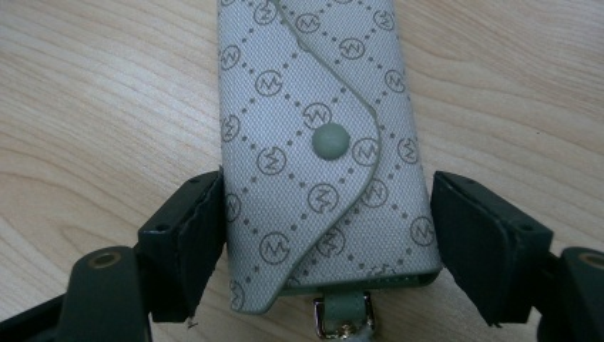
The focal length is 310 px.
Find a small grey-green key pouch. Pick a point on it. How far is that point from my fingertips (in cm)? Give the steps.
Where the fingertips would meet: at (325, 188), depth: about 11.2 cm
Small grey-green key pouch: at (321, 143), depth: about 7.9 cm
Forward = object depth - fingertip depth = 7.9 - 11.2 = -3.3 cm
Right of the fingertips: about -0.4 cm
Down from the fingertips: about -1.4 cm
Straight-line distance = sqrt(forward^2 + right^2 + down^2) = sqrt((-3.3)^2 + (-0.4)^2 + (-1.4)^2) = 3.6 cm
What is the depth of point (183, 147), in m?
0.116
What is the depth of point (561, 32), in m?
0.124
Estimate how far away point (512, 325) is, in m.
0.090
